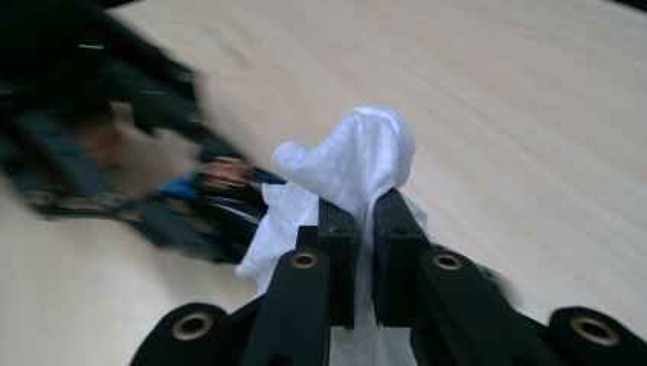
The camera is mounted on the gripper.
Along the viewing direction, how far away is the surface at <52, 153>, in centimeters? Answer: It's roughly 12.7 cm from the lens.
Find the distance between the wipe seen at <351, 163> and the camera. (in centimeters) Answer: Its depth is about 9.6 cm.
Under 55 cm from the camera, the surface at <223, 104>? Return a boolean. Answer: true
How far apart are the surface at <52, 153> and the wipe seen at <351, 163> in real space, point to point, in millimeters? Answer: Looks like 117 mm.
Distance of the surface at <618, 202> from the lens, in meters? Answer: I'd say 0.193 m.
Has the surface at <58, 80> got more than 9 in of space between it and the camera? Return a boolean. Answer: false
